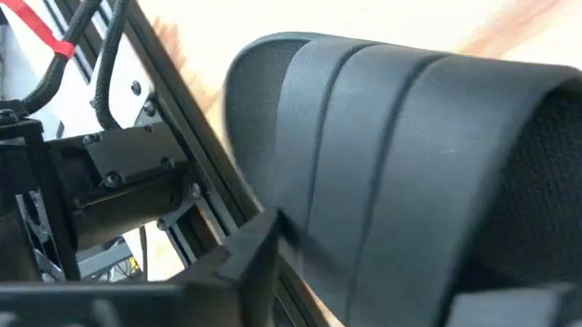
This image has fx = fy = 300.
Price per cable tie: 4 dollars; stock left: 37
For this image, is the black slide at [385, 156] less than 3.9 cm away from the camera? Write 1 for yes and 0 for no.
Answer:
0
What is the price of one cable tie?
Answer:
4 dollars
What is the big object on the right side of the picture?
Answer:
a black slide sandal
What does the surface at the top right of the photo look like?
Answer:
pale, light wood-like surface
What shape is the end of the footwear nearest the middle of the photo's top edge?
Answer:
rounded
